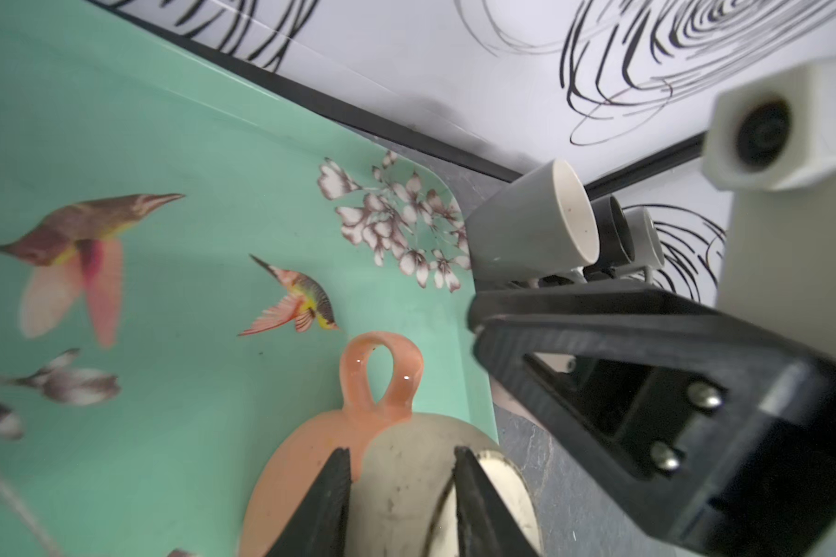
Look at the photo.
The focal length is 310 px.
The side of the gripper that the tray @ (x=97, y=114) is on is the left.
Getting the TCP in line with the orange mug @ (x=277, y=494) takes 5 centimetres left and 4 centimetres down.
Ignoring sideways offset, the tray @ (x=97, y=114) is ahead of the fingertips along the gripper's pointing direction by 9 centimetres.
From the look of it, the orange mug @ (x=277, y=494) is 13 centimetres from the camera.
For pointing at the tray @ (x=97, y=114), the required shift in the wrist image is up.
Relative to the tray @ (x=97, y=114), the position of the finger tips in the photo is lower.
